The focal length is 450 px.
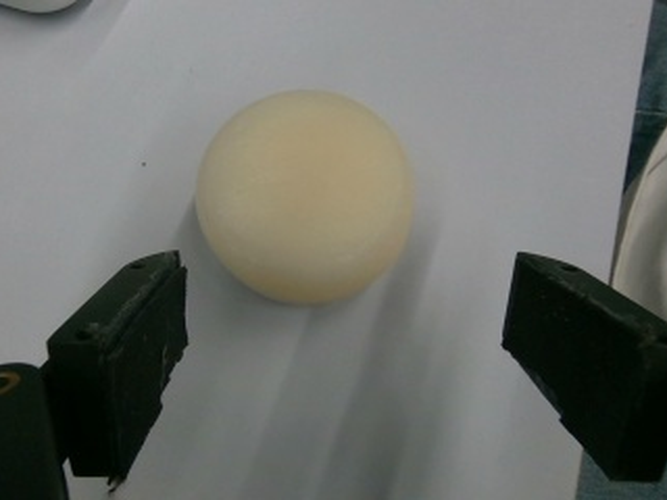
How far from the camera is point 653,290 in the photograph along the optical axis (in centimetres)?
24.0

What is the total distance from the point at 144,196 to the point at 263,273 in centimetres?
7.1

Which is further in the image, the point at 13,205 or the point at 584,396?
the point at 13,205

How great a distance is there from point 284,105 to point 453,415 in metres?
0.109

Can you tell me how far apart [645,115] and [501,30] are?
175mm

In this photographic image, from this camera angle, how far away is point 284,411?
14.2 centimetres

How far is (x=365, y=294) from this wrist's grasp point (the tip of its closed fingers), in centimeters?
4.4

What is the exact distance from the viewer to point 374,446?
140 millimetres

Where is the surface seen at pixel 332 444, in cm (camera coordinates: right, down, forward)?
(-0.1, 6.0, 14.0)

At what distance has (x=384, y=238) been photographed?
0.127m

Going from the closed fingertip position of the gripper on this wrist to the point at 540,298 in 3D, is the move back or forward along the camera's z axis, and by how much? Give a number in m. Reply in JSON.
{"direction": "back", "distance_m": 0.025}

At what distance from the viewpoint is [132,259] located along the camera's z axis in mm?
157

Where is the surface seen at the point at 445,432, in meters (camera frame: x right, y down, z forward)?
(0.034, 0.057, 0.142)

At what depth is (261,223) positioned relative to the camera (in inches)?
4.82

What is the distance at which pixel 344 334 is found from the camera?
151mm

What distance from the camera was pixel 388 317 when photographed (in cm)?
15.3

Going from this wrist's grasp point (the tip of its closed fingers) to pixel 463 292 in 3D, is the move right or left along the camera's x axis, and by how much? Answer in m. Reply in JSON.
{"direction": "right", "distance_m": 0.041}

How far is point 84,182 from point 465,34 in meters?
0.165

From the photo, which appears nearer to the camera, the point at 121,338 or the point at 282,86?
the point at 121,338

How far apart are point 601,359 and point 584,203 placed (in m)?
0.111

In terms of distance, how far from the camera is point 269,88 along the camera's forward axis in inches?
7.10

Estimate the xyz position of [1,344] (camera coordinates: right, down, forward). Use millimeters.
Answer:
(-114, 32, 146)

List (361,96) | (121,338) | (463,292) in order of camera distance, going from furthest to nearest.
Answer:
(361,96) → (463,292) → (121,338)

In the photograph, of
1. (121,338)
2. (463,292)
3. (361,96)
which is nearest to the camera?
(121,338)

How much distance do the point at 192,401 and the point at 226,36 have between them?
0.483 ft

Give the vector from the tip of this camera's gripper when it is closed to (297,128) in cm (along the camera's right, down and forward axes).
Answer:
(-1.4, -4.2, 1.8)

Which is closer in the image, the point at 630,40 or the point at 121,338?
the point at 121,338
